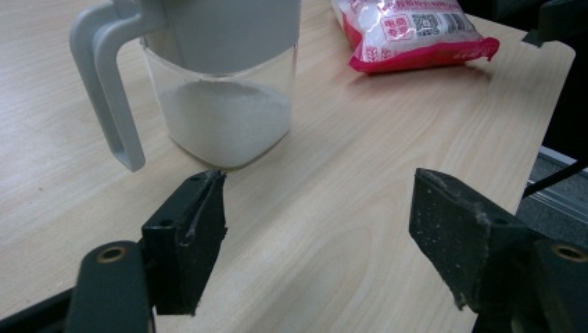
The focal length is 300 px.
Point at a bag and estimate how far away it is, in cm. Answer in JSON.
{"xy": [408, 32], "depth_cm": 25.8}
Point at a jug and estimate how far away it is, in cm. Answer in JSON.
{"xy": [208, 77], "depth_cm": 14.3}
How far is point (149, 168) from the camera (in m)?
0.187
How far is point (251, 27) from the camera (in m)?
0.132
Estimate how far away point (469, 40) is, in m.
0.274
